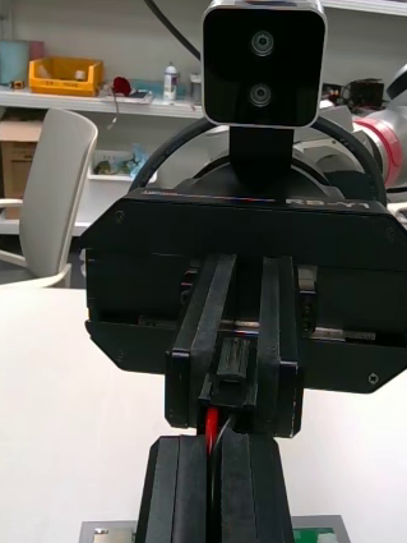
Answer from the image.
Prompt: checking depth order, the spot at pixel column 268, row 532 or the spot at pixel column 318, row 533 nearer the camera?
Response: The spot at pixel column 268, row 532

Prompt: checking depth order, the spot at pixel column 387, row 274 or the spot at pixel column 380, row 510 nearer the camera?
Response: The spot at pixel column 387, row 274

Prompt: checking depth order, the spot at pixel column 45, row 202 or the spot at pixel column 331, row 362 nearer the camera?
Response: The spot at pixel column 331, row 362

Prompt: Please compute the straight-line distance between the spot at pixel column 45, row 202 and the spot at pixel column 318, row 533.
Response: 102.6 centimeters

